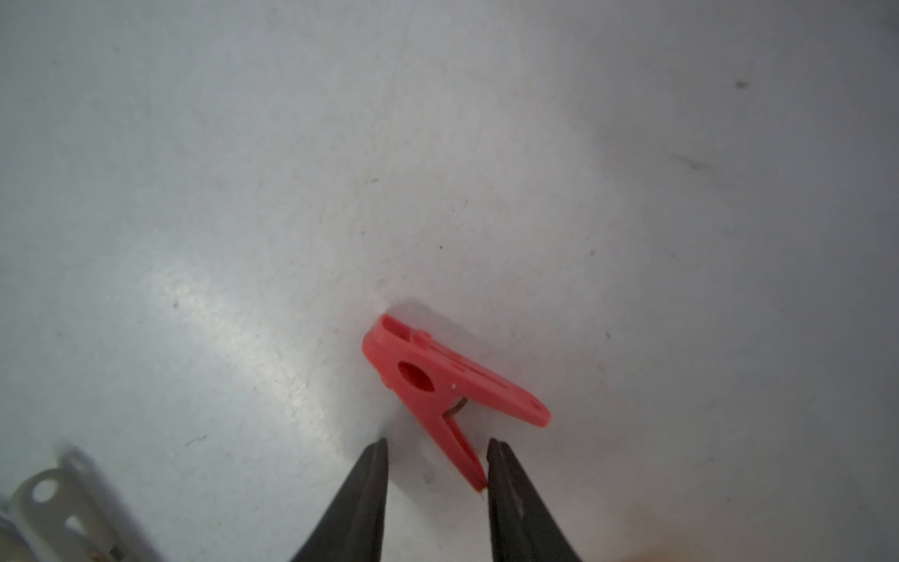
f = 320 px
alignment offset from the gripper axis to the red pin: left 0.3 centimeters / up 3.0 centimeters
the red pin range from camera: 8.2 centimeters
